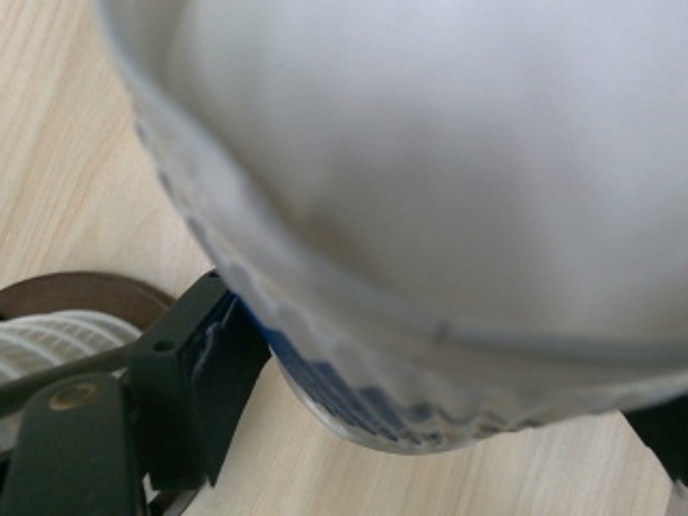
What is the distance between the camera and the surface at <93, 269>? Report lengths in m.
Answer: 0.191m
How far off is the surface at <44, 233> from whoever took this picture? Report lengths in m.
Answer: 0.192m
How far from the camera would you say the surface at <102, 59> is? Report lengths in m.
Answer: 0.194m
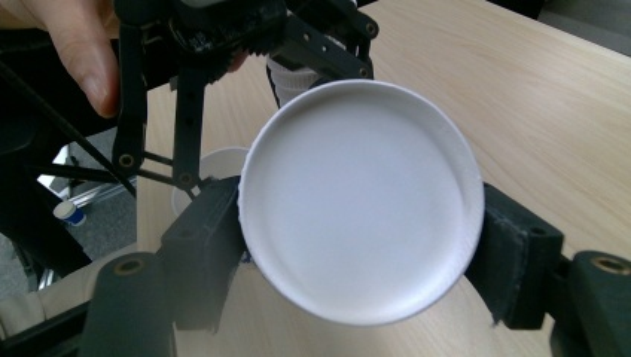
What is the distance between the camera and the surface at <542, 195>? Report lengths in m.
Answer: 0.287m
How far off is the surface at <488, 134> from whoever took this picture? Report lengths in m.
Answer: 0.345m
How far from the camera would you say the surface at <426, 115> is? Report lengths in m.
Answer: 0.079m
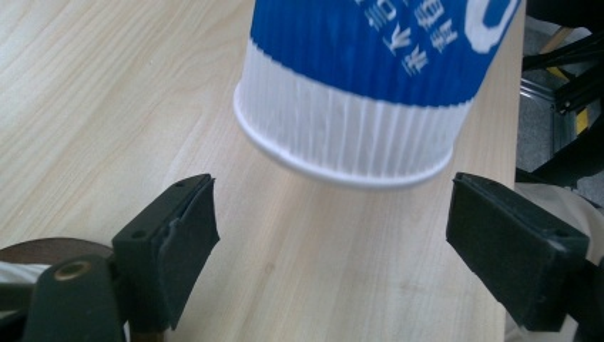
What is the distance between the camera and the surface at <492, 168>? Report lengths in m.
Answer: 0.234m
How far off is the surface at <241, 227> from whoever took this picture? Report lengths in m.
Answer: 0.186m
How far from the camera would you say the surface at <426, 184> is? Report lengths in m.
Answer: 0.219m
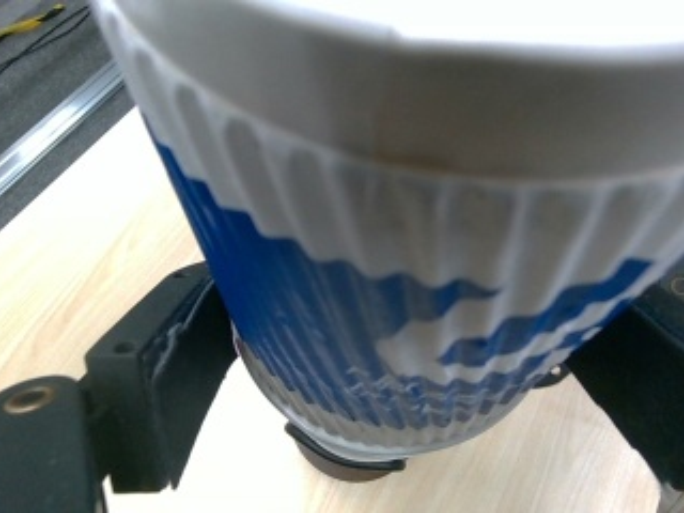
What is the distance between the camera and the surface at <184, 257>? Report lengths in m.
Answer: 0.427m
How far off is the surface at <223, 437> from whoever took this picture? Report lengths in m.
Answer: 0.366m
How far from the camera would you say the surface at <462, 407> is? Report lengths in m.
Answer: 0.072m
